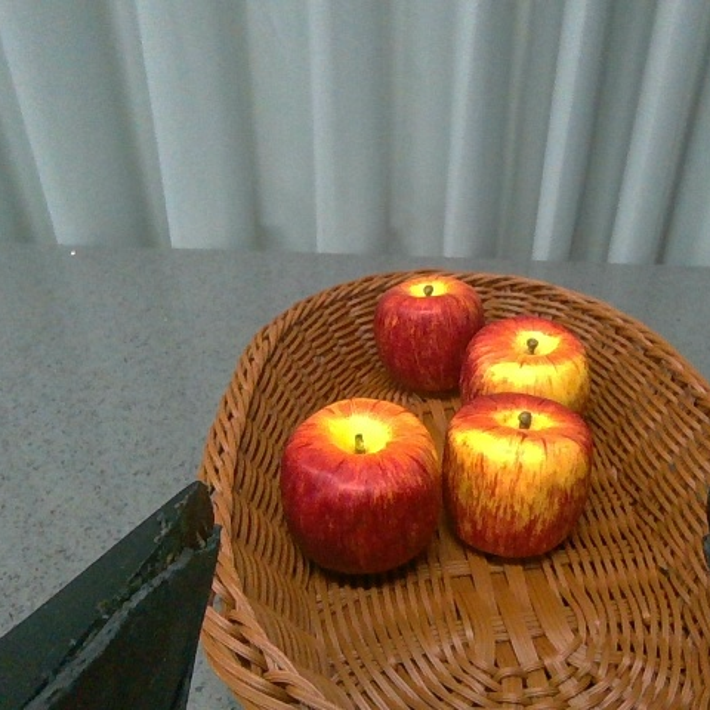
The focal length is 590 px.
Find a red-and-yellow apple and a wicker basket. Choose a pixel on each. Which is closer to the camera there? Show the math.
Red-and-yellow apple: at (428, 317), depth ≈ 34.3 cm
Wicker basket: at (611, 621), depth ≈ 23.8 cm
Compare the depths: 23.8 < 34.3
Closer to the camera: wicker basket
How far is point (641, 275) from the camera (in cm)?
61.6
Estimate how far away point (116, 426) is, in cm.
37.1
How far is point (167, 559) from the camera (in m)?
0.079
